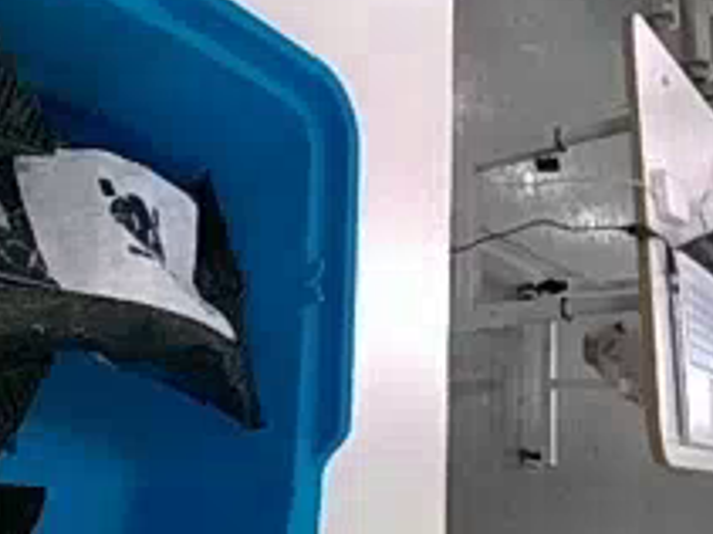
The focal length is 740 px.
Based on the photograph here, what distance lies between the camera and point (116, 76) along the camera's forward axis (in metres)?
0.209

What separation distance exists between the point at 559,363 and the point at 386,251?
2083mm

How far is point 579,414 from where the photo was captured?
248.9 centimetres

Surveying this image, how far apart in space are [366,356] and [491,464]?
1.733 meters

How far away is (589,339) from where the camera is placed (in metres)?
1.406

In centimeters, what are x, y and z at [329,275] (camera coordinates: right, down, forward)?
(-0.9, 0.2, 23.2)

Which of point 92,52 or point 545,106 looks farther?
point 545,106

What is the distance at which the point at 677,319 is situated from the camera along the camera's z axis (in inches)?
37.00

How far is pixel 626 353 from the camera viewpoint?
53.16 inches

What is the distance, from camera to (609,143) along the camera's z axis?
119.53 inches

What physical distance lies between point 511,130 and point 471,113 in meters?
0.240

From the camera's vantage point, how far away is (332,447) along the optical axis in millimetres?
223

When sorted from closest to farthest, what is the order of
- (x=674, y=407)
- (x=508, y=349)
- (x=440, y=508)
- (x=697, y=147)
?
1. (x=440, y=508)
2. (x=674, y=407)
3. (x=697, y=147)
4. (x=508, y=349)

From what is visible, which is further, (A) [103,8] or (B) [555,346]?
(B) [555,346]

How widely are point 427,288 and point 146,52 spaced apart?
0.248 meters

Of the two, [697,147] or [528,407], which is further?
[528,407]

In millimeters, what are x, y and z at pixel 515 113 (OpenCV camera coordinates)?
(498, -492, 2374)

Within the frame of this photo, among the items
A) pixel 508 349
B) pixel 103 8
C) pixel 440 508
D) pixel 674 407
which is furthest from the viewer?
pixel 508 349

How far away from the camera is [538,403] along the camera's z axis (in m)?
2.245

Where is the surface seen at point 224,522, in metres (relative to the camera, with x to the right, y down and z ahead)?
(-0.041, 0.078, 0.225)

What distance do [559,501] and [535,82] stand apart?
4.421ft

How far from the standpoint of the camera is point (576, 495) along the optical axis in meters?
2.399

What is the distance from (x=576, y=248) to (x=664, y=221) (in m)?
1.728
